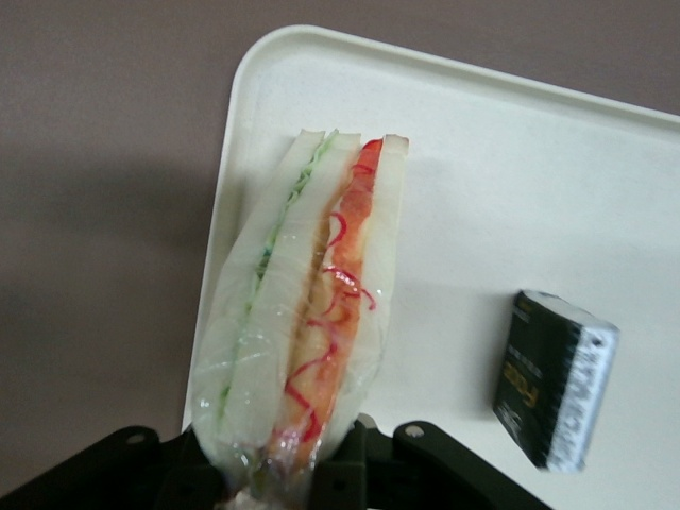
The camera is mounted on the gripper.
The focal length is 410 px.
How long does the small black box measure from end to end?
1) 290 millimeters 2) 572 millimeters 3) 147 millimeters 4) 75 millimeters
4

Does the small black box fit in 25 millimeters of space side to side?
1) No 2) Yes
1

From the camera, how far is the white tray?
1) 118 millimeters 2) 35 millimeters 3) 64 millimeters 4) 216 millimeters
4

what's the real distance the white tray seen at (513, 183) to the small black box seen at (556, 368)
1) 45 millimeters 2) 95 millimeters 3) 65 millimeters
2

